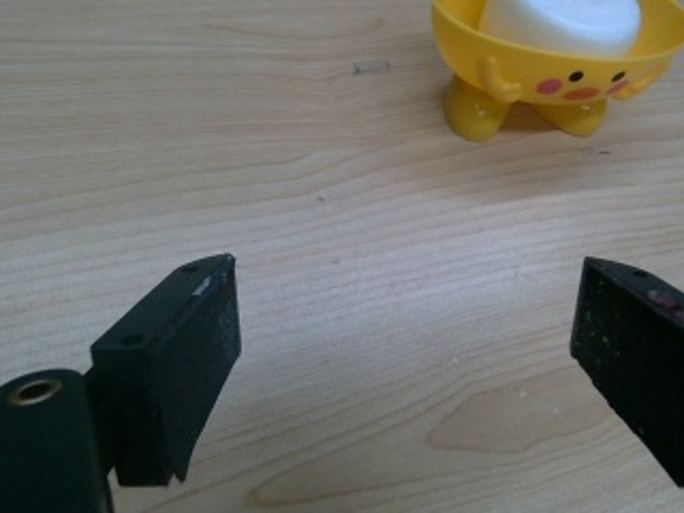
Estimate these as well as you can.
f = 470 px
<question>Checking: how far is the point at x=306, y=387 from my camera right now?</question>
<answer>Estimated at 6.3 in.</answer>
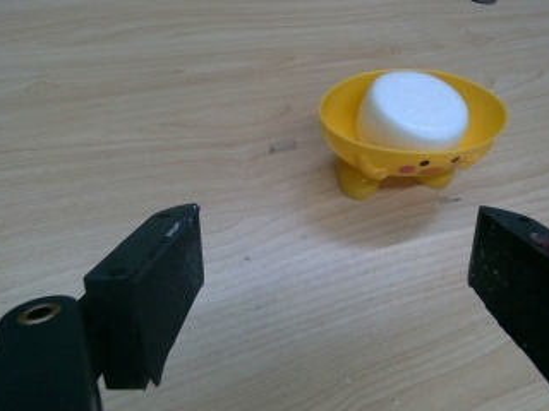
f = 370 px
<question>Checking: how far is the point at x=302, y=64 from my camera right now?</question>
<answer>Estimated at 12.9 in.</answer>
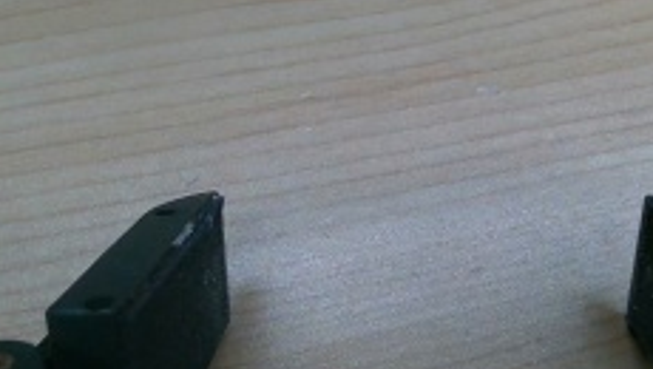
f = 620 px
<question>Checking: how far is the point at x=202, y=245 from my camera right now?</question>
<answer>Estimated at 3.3 in.</answer>
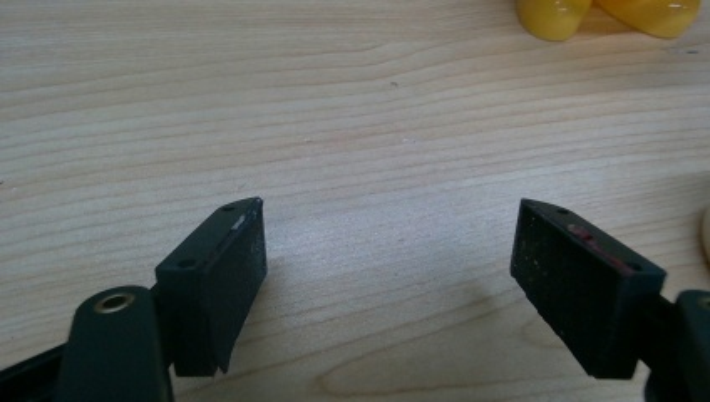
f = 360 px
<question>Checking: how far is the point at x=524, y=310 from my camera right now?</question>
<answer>Estimated at 4.2 in.</answer>
